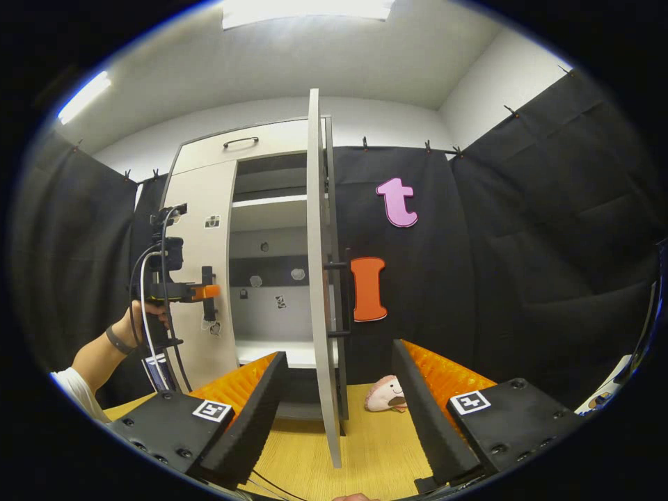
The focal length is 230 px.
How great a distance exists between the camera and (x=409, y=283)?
976 millimetres

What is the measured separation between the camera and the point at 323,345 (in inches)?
9.38

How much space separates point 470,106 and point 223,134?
2.33 metres

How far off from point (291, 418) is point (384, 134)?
7.901ft

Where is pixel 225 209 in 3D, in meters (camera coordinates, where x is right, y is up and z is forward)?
(-0.290, 0.127, 0.535)

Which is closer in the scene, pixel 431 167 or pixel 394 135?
pixel 431 167

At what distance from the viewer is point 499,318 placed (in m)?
0.74

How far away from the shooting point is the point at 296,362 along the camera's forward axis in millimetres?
495

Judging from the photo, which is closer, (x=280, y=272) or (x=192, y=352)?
(x=192, y=352)

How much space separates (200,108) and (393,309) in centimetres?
299.6

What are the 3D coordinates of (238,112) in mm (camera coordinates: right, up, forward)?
(-1043, 1712, 1814)

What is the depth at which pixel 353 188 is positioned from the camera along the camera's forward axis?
1087 mm

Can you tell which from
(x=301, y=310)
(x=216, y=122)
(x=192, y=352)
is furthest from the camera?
(x=216, y=122)

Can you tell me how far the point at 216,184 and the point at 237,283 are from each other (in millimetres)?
457

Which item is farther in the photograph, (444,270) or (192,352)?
(444,270)

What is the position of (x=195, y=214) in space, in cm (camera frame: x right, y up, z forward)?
(-38.8, 11.7, 53.3)

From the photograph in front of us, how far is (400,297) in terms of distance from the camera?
38.22 inches

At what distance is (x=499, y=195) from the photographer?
80.4cm

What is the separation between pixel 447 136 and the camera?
1910mm

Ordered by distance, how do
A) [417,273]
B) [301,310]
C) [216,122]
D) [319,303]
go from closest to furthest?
[319,303], [301,310], [417,273], [216,122]

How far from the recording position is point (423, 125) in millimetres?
1939

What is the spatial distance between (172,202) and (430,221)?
3.558ft

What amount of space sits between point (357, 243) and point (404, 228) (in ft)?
0.81
